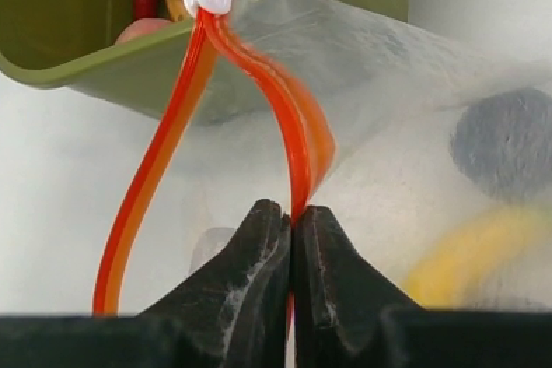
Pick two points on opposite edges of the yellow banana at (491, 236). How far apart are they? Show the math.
Actual span: about 3.2 cm
Edges: (479, 216), (506, 262)
Apparent span = sqrt((506 - 479)^2 + (262 - 216)^2) = 53 px
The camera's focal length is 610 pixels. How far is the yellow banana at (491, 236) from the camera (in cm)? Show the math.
Depth = focal length * actual span / apparent span = 610 * 3.2 / 53 = 36.8 cm
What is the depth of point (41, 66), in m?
0.413
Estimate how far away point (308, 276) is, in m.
0.104
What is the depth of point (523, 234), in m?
0.374
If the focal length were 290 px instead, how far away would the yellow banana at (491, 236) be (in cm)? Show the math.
Depth = focal length * actual span / apparent span = 290 * 3.2 / 53 = 17.5 cm
